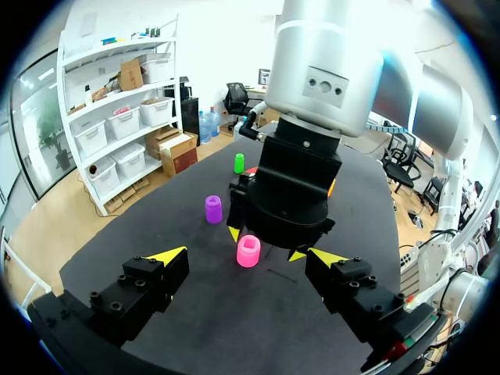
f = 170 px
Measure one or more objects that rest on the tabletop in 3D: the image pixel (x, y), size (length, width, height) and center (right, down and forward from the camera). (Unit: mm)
purple plastic cylinder: [212, 204], [33, 28, 55], [-75, 50, 339] mm

